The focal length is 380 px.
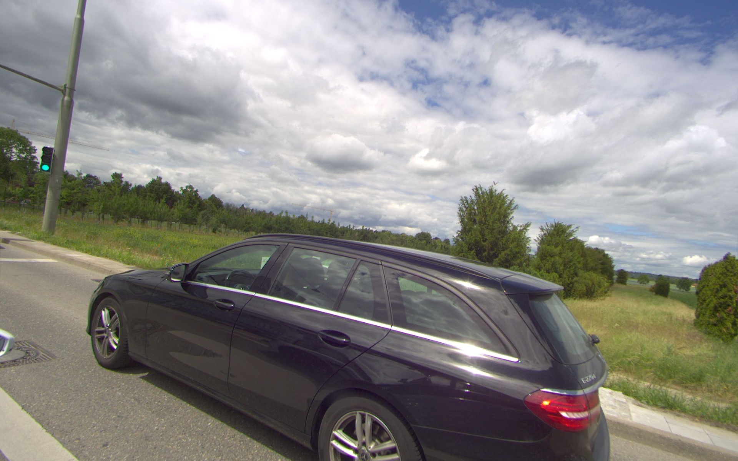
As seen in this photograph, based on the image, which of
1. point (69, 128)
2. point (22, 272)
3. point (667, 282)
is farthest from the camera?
point (667, 282)

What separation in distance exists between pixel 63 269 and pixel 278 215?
224 ft

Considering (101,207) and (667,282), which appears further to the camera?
(667,282)

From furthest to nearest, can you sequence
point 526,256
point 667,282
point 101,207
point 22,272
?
1. point 667,282
2. point 101,207
3. point 526,256
4. point 22,272

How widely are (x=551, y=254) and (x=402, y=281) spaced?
27253mm

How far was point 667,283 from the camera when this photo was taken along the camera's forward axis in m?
53.4

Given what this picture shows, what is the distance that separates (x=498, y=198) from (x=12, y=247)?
16642 millimetres

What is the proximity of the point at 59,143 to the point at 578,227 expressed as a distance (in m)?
31.4

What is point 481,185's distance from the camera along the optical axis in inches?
614

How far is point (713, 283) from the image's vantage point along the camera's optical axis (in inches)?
730

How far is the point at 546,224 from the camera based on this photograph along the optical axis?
29193 millimetres

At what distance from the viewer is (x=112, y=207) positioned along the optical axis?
154 ft

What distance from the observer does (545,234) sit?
97.3 feet

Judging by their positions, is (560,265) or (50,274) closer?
(50,274)

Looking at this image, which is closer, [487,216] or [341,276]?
[341,276]

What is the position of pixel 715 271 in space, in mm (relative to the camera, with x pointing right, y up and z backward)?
(17876, -1503, -19679)

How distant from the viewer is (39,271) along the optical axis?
820 centimetres

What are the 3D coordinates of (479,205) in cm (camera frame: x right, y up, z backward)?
(437, 137, -1529)

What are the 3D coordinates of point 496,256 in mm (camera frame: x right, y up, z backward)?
(5149, -610, -15563)

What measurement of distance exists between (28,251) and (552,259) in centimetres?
2715

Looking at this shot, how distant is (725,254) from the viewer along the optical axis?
16658mm

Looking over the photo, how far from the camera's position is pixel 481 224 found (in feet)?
50.6

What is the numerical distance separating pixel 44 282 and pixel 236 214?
59.6 m
